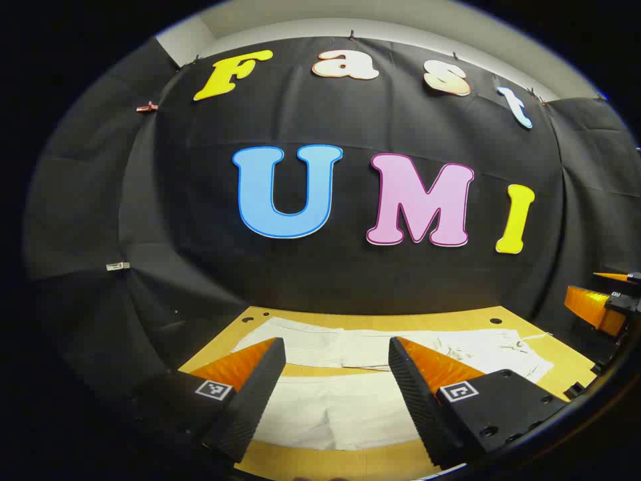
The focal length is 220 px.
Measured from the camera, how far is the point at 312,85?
50.9 centimetres

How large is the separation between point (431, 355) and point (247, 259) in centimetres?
62.8

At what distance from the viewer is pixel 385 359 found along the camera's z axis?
0.431 m

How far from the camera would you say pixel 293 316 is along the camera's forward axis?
0.693 meters

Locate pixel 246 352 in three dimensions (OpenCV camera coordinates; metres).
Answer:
(-0.050, 0.081, 0.114)

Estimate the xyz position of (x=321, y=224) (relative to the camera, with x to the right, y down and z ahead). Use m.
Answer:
(0.002, -0.048, 0.571)

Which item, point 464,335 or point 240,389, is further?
point 464,335

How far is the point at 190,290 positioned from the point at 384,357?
69.8 cm

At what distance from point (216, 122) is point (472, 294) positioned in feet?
3.536

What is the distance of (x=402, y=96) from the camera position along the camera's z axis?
476mm

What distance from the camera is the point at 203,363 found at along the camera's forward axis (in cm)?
38.3

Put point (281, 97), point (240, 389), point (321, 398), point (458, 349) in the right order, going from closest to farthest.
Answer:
point (240, 389) < point (321, 398) < point (458, 349) < point (281, 97)

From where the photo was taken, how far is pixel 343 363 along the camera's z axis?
435mm

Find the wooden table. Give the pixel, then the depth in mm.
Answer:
(514, 321), 461 mm

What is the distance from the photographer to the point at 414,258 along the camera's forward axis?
0.575 metres

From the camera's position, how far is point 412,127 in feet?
1.621

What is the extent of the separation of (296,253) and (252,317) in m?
0.322

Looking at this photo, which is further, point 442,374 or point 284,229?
point 284,229

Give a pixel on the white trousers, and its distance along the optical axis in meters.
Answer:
(340,387), 0.344 meters
